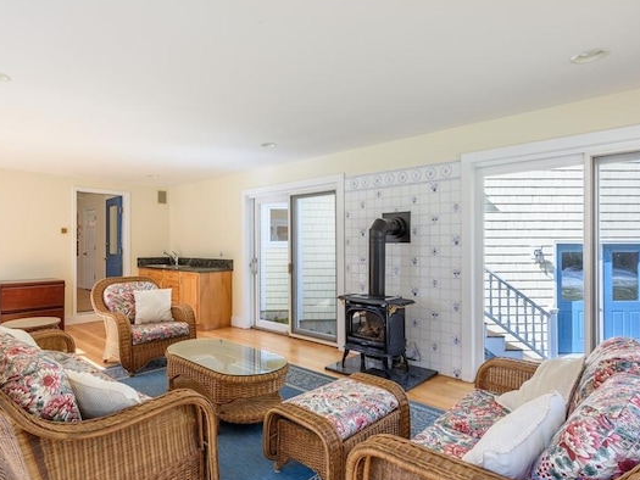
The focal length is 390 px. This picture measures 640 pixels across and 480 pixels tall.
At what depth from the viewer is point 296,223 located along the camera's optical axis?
513cm

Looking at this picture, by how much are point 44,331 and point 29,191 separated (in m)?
3.34

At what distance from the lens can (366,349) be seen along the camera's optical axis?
362 cm

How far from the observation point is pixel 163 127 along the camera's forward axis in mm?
3421

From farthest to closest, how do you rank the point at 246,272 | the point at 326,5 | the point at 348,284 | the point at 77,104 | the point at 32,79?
the point at 246,272
the point at 348,284
the point at 77,104
the point at 32,79
the point at 326,5

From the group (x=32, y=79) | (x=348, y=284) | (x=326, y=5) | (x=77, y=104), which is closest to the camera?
(x=326, y=5)

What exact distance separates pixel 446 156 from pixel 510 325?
161 centimetres

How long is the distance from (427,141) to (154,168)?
139 inches

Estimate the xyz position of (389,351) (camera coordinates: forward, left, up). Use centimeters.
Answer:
(349, -60, -98)

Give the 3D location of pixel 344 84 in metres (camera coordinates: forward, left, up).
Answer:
(2.62, -0.15, 1.02)

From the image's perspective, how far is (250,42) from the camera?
203 cm

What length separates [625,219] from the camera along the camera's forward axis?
9.80 feet

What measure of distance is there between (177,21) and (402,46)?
3.77 feet

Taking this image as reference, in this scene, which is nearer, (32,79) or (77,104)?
(32,79)

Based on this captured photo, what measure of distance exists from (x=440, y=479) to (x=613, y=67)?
8.42ft

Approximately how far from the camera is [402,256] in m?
4.01

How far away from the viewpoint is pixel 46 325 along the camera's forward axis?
12.7 feet

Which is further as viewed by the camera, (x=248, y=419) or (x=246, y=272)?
(x=246, y=272)

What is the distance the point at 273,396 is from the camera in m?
2.77

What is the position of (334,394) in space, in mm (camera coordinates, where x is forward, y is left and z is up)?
(2070, -73, -813)

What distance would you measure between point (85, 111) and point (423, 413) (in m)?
3.39

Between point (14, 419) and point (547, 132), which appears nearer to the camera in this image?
point (14, 419)

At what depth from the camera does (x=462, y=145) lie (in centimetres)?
361
